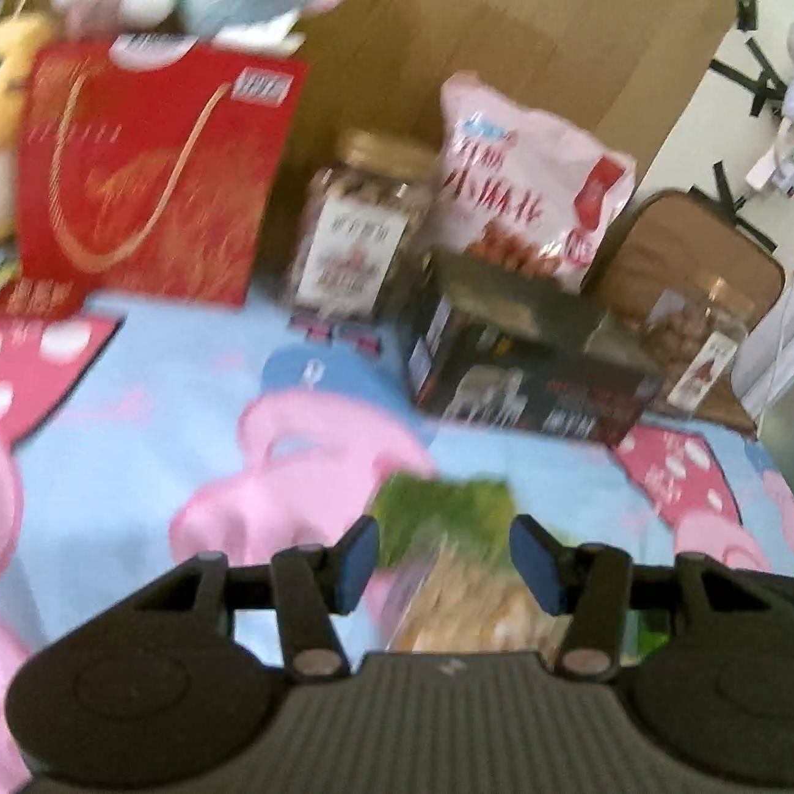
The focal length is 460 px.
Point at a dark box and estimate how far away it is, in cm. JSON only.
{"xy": [502, 349], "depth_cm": 28.7}
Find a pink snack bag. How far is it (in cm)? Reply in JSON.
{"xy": [533, 191], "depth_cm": 36.8}
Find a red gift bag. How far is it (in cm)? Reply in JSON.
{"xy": [153, 142], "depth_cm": 20.0}
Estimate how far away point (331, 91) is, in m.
0.311
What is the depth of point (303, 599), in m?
0.074
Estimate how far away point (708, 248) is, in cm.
50.0
